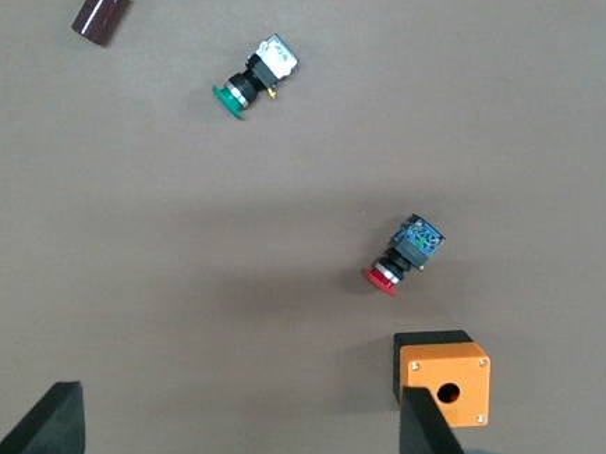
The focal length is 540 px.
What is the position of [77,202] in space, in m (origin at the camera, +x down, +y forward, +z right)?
(-0.024, 0.521, -0.223)

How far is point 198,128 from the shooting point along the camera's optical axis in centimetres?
51.2

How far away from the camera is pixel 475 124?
527 mm

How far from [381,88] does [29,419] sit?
1.470ft

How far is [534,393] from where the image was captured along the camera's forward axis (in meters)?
0.594

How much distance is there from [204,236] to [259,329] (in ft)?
0.372

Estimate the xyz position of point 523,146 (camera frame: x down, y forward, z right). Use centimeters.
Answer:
(-7.9, 53.4, 21.6)

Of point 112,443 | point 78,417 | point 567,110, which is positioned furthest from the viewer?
point 112,443

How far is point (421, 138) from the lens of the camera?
52.7 cm

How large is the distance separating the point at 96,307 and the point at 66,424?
1.427 ft

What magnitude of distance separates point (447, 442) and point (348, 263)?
42.9 cm

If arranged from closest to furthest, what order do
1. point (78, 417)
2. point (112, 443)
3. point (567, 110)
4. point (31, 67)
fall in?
point (78, 417) < point (31, 67) < point (567, 110) < point (112, 443)

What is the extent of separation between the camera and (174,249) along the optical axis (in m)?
0.538

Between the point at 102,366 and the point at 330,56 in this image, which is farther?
the point at 102,366

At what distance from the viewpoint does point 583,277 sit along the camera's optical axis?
1.864 feet

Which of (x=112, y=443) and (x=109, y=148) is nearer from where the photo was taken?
(x=109, y=148)

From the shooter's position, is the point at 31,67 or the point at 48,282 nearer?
the point at 31,67

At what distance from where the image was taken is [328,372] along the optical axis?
576mm

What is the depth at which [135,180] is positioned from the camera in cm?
52.0

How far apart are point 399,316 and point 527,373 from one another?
0.155 metres

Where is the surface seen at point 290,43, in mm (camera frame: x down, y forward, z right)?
(-173, 499, -12)

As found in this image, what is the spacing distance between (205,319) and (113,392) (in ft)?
0.419

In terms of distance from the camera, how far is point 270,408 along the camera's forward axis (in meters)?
0.582
